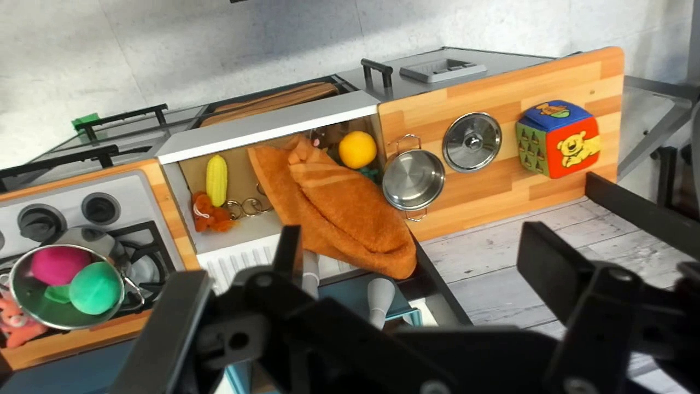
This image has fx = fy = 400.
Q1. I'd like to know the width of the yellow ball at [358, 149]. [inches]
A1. Width-wise, the yellow ball at [358, 149] comes in at 2.3in.

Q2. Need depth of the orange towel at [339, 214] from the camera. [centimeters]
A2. The z-distance from the camera to the orange towel at [339, 214] is 57.4cm.

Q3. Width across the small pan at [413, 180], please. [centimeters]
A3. The breadth of the small pan at [413, 180] is about 9.0cm.

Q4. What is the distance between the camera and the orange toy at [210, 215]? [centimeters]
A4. The depth of the orange toy at [210, 215] is 62.6cm.

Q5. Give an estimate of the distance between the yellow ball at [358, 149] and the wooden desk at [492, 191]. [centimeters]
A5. As the crow flies, the yellow ball at [358, 149] to the wooden desk at [492, 191] is 22.7cm.

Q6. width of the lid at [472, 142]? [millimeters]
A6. A grasp on the lid at [472, 142] requires a jaw opening of about 95mm.

